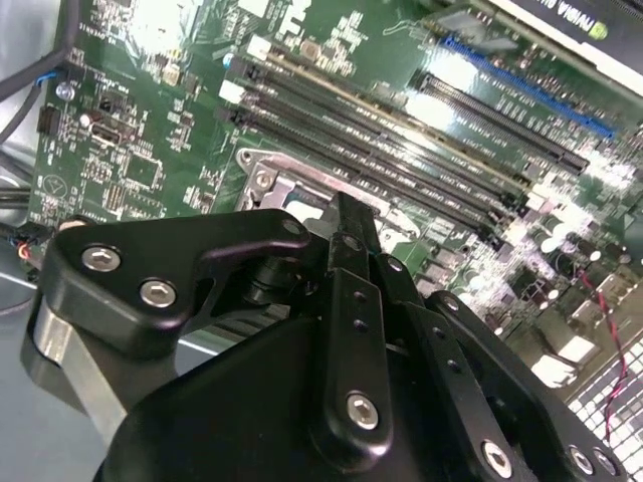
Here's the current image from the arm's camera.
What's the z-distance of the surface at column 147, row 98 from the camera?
roughly 18.7 centimetres

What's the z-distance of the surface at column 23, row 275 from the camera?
roughly 22.7 centimetres

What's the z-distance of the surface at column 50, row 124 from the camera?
roughly 18.9 centimetres

